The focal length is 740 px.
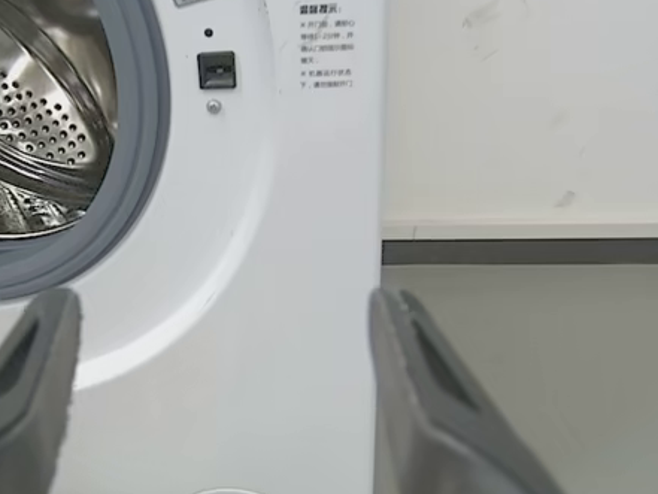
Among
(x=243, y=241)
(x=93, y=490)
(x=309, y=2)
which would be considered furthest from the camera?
(x=93, y=490)

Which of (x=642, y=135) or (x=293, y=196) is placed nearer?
(x=293, y=196)

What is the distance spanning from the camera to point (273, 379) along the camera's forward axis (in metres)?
0.533

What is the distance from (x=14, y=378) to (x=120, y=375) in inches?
18.23

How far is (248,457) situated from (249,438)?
2.1cm

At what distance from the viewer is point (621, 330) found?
1027 mm

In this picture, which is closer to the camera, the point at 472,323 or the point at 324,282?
the point at 324,282

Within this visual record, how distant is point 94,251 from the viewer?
503 mm

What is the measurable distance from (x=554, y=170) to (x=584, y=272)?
162mm

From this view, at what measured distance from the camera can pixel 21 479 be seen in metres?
0.083

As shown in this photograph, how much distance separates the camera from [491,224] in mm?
1131

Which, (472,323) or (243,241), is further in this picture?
(472,323)

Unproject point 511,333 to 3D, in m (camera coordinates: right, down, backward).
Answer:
(0.234, 0.115, -1.021)

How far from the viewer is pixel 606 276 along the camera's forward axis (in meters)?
1.142

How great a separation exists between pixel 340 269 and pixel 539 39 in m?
0.646

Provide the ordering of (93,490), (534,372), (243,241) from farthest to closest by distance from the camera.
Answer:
1. (534,372)
2. (93,490)
3. (243,241)

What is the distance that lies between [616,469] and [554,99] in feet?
1.596

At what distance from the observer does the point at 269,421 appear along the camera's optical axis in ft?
1.816

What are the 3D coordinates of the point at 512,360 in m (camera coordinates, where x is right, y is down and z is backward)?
(0.224, 0.142, -0.969)

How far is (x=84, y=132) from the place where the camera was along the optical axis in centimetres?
84.3

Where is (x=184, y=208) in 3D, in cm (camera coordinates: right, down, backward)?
(-9.7, -2.6, -48.8)

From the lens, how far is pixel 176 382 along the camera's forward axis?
53.7 centimetres

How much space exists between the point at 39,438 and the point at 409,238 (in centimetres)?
106.3
